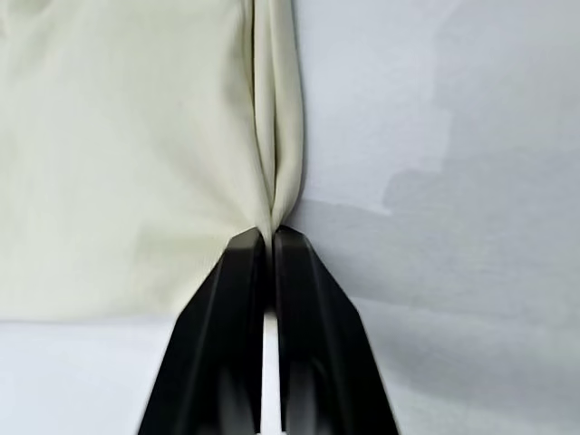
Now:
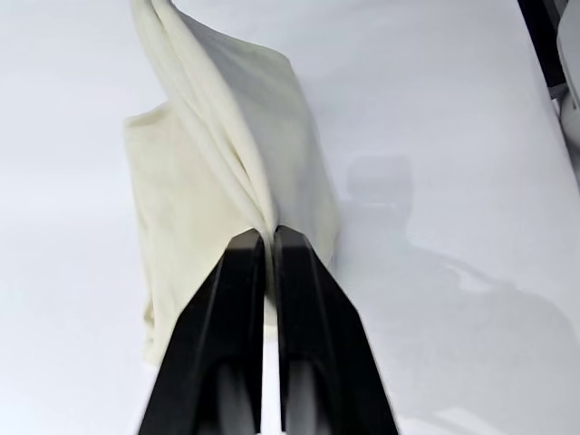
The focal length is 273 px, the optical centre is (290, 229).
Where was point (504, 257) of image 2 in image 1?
out of view
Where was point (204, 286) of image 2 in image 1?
on the gripper
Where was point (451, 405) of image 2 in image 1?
out of view
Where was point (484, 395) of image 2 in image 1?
out of view
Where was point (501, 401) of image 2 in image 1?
out of view
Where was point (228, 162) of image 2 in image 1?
moved
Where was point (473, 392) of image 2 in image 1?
out of view
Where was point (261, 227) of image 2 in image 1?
moved
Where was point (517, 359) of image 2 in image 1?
out of view
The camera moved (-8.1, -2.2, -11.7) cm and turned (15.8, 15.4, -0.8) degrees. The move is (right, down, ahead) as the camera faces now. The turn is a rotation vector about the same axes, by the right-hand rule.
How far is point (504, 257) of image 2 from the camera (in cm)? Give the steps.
Same point in image 1: out of view, so can't triangulate
Depth by eye ≈ 18.7 cm
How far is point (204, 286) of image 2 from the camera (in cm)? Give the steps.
Same point in image 1: it moves with the camera, so can't triangulate
Depth by eye ≈ 6.6 cm
